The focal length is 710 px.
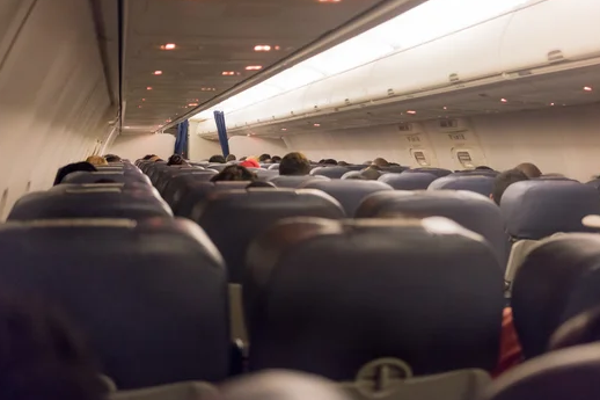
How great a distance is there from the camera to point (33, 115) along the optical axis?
7.67 m

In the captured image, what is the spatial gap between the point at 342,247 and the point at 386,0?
15.0ft

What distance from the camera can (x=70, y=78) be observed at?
917 cm

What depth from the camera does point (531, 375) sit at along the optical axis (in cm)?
96

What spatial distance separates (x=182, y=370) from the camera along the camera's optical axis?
1841 millimetres

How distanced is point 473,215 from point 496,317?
159 cm

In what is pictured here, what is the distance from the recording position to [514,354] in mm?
2316

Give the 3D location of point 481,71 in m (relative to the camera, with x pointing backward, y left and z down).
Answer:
(-9.18, -2.32, -1.64)

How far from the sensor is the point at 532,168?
30.9 ft

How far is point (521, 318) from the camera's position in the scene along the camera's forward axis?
2140mm

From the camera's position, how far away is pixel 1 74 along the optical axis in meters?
5.27

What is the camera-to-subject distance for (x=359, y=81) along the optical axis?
13.7 metres

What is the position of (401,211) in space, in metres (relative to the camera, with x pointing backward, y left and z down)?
(-3.31, -0.47, 0.05)

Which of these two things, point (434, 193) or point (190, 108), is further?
point (190, 108)

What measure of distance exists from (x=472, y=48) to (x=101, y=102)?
32.3 ft

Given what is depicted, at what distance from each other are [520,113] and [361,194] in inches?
396

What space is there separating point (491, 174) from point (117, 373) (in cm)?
808

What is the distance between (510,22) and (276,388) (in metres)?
8.66

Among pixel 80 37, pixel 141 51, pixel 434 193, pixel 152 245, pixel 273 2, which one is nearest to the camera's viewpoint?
pixel 152 245

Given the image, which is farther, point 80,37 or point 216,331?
point 80,37

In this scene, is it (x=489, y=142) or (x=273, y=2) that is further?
(x=489, y=142)

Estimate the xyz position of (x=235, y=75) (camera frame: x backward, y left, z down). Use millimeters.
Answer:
(-11962, 1078, -2077)

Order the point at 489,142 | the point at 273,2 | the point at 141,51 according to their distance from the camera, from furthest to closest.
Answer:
the point at 489,142
the point at 141,51
the point at 273,2
